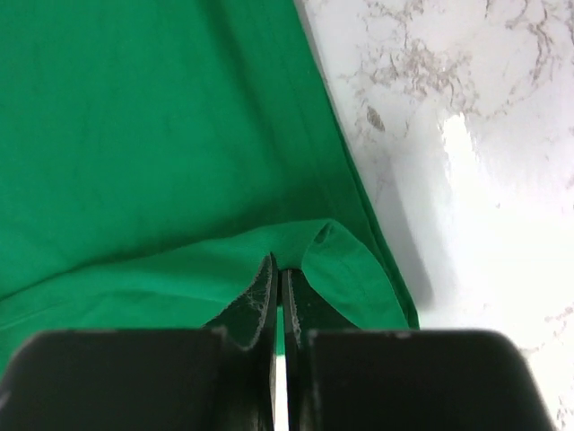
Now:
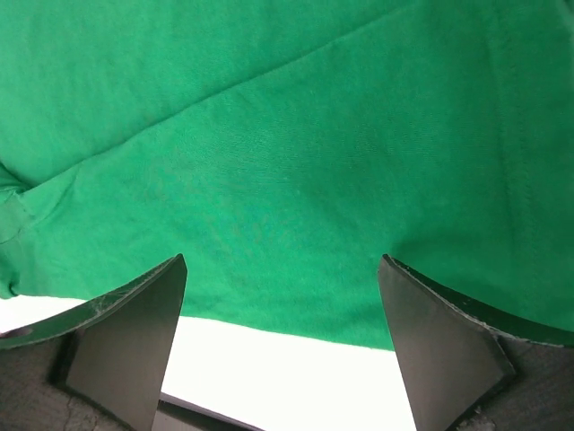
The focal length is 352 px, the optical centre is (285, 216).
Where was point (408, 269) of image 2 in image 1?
on the gripper
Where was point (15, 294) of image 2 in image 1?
out of view
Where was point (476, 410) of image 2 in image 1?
on the gripper
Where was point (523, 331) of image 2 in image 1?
on the gripper
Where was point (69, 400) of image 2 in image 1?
on the gripper
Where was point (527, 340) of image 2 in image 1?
on the gripper
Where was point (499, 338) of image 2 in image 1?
on the gripper
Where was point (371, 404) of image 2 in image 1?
out of view
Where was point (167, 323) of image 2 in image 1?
on the gripper
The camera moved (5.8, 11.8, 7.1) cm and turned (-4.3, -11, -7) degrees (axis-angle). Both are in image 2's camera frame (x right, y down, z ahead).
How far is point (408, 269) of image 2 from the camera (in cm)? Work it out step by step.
In image 1: it moves with the camera, so can't triangulate
Depth ≈ 12.4 cm
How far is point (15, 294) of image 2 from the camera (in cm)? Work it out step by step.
In image 1: out of view, so can't triangulate
Depth ≈ 46.6 cm
